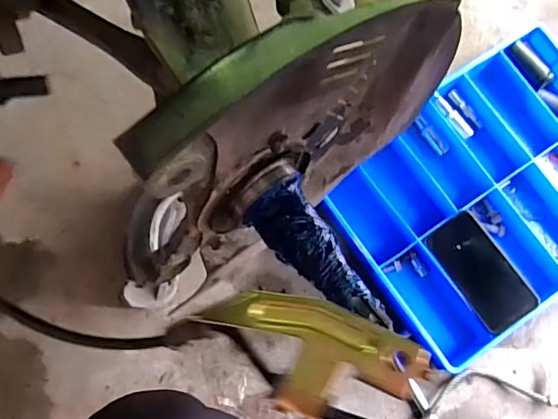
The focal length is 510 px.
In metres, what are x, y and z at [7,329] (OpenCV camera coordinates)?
(-0.383, 0.173, 0.754)

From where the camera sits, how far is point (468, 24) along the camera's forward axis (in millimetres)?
841

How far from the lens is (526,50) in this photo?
756 millimetres

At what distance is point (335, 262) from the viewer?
0.292 metres

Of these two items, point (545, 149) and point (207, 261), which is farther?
point (545, 149)

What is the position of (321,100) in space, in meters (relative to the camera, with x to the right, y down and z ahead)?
(0.023, -0.056, 0.269)

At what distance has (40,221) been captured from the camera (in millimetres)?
774

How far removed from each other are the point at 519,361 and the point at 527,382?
33 mm

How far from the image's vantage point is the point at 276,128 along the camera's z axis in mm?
263

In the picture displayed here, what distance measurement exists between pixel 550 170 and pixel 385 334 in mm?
675

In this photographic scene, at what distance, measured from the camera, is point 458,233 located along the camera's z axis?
0.714 m

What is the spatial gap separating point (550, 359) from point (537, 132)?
0.347 meters

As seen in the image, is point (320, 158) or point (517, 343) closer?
point (320, 158)

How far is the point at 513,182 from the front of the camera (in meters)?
0.751

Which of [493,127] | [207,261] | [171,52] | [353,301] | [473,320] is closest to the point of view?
[171,52]

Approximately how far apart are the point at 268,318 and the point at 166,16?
0.410 feet

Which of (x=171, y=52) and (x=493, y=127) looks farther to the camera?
(x=493, y=127)

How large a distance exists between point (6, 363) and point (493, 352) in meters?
0.700

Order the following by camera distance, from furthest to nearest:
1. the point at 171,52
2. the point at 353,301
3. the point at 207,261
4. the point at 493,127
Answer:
the point at 493,127 → the point at 207,261 → the point at 353,301 → the point at 171,52

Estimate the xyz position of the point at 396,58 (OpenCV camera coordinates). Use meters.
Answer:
(0.068, -0.084, 0.288)

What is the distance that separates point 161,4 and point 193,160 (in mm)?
65

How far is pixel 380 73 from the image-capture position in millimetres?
296

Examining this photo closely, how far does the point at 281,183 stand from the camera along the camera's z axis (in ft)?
0.987
